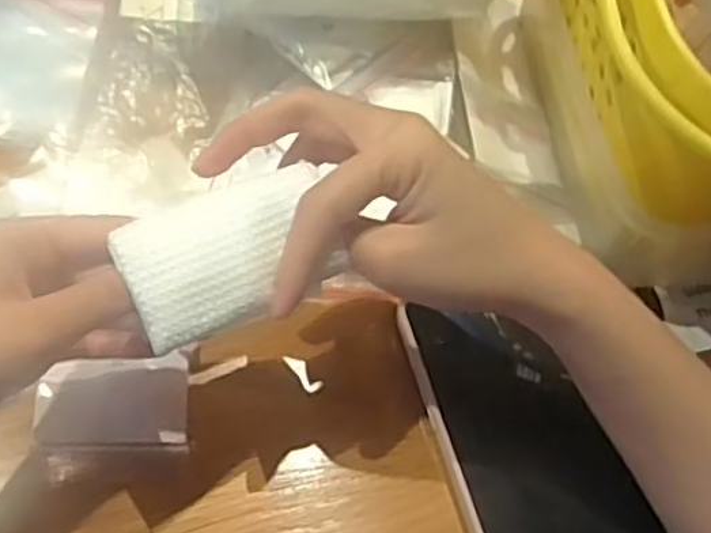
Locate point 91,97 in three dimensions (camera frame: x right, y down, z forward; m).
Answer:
(-0.139, -0.090, 0.420)

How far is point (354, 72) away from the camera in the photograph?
42.6cm

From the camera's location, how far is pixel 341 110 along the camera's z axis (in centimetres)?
30.4

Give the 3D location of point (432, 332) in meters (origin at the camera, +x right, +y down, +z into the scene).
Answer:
(0.035, 0.031, 0.389)

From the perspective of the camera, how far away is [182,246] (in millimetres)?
282

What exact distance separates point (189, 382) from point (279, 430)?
47mm

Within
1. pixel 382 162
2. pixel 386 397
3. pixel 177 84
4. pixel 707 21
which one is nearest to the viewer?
pixel 382 162

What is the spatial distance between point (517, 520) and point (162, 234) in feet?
0.636

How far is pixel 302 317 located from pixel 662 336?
16.0cm

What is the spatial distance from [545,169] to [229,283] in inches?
8.97

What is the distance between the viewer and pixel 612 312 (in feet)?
1.019

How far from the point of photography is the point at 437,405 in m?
0.376

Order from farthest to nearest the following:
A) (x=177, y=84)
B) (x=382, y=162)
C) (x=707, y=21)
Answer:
(x=177, y=84)
(x=707, y=21)
(x=382, y=162)

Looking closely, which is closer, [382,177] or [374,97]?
[382,177]

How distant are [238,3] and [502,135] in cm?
15.9

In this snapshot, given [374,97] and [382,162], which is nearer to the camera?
[382,162]

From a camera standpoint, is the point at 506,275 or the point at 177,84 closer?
the point at 506,275

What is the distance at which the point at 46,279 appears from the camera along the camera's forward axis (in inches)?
11.17

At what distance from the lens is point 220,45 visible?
1.446ft

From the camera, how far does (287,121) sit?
0.306 metres

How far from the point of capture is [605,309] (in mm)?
308

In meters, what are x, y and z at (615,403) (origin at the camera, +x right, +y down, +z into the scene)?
(0.098, 0.052, 0.328)

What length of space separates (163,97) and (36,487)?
0.676 feet
